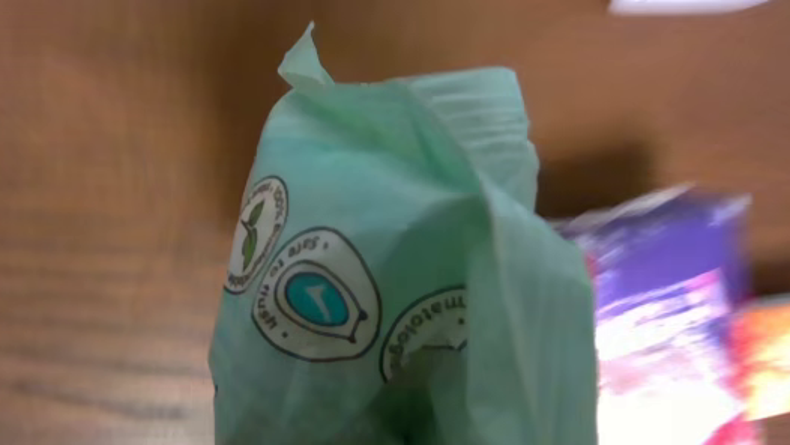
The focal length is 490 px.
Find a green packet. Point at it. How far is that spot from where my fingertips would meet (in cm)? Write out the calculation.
Where the fingertips would meet: pixel (333, 444), depth ≈ 9.5 cm
Green packet: pixel (403, 355), depth ≈ 7.1 cm
Forward = object depth - fingertip depth = 7.1 - 9.5 = -2.4 cm
Right of the fingertips ≈ 1.0 cm
Down from the fingertips ≈ -2.2 cm
Straight-line distance = sqrt(forward^2 + right^2 + down^2) = sqrt((-2.4)^2 + 1.0^2 + (-2.2)^2) = 3.4 cm
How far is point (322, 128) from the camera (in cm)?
8.6
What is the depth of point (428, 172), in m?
0.078
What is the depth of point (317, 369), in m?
0.068
